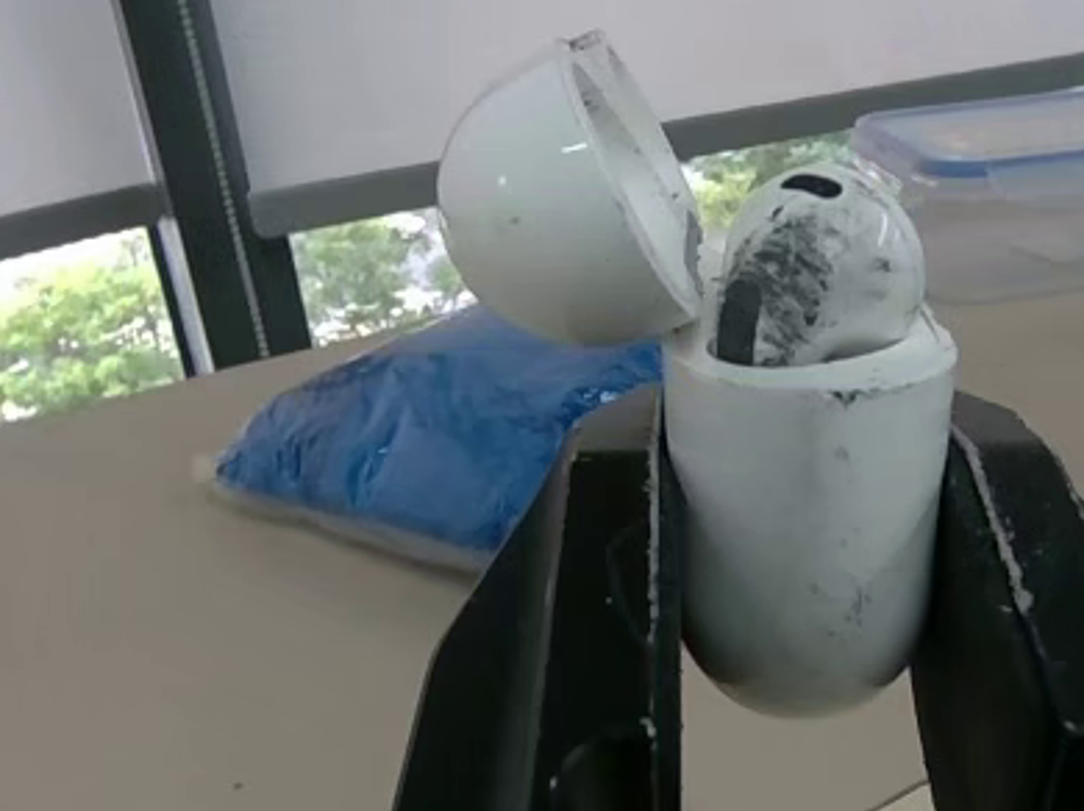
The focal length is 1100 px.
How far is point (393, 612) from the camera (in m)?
0.32
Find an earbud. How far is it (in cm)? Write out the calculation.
Pixel: (821, 287)
Edge pixels: (818, 165), (818, 362)
Size in pixels = 362 − 165 = 197 px
Actual size ≈ 1.3 cm
Distance = focal length × actual size / size in pixels = 1100 × 1.3 / 197 = 7.3 cm
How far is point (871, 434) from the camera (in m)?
0.07
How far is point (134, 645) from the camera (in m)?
0.31
